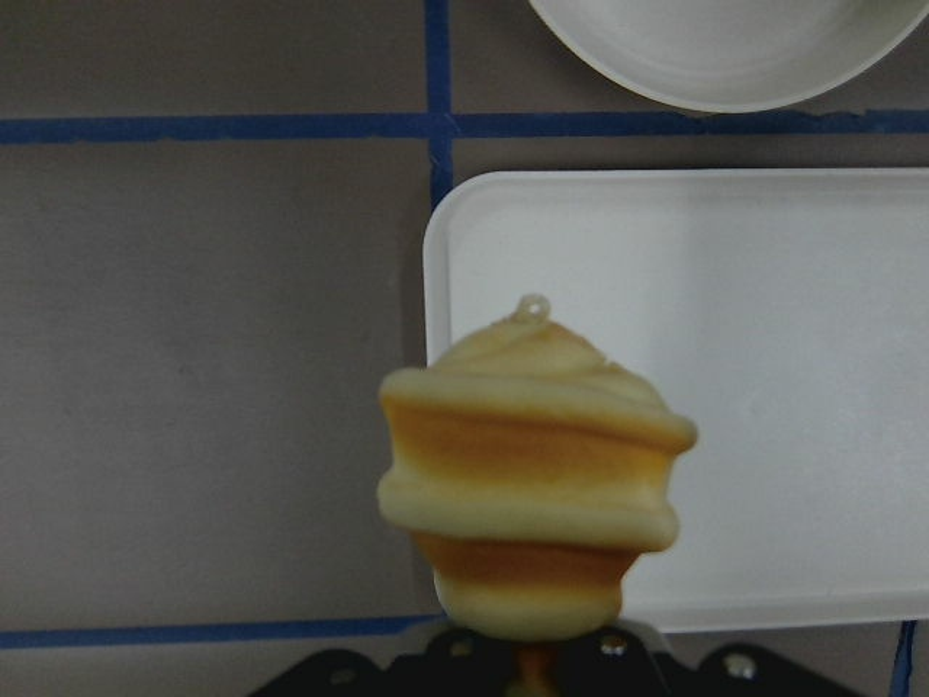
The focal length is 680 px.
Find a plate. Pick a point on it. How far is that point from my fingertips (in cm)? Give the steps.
Where the fingertips would meet: at (517, 591), depth ≈ 16.0 cm
Plate: at (762, 294), depth ≈ 30.9 cm
Ahead = object depth - fingertip depth = 30.9 - 16.0 = 14.9 cm
Right of the fingertips ≈ 12.4 cm
Down from the fingertips ≈ -8.3 cm
Distance = √(ahead² + right² + down²) = √(14.9² + 12.4² + (-8.3)²) = 21.1 cm
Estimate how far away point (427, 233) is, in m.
0.288
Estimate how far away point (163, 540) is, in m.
0.324
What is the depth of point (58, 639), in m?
0.332
